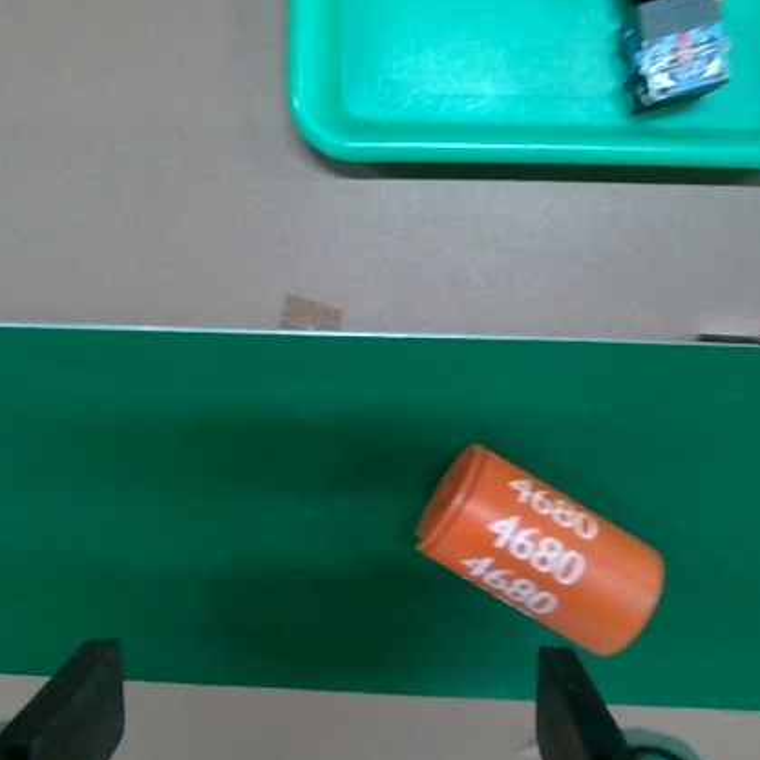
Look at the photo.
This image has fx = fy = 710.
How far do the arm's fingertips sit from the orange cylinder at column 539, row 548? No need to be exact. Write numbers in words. ninety-two millimetres
